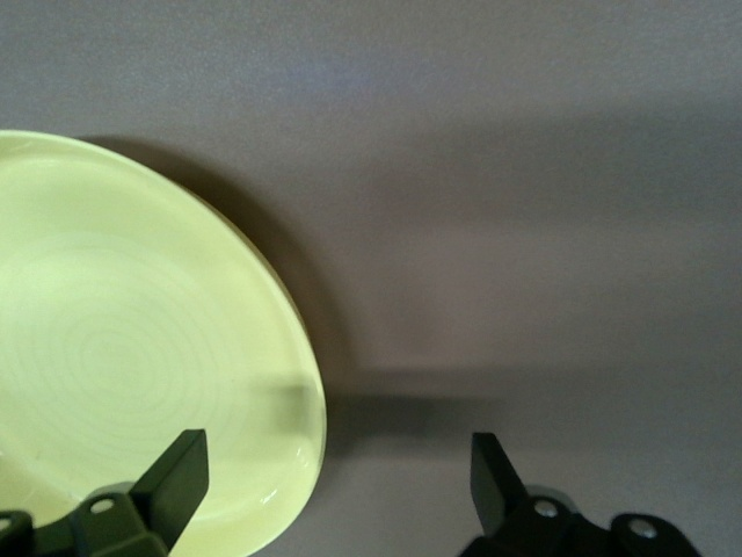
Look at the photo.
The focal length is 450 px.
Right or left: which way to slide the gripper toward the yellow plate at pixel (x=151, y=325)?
left
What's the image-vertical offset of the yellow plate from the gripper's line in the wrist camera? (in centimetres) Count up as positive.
+4.2
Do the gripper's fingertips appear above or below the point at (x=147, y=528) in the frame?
above
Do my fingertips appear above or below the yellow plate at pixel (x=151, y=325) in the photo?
below
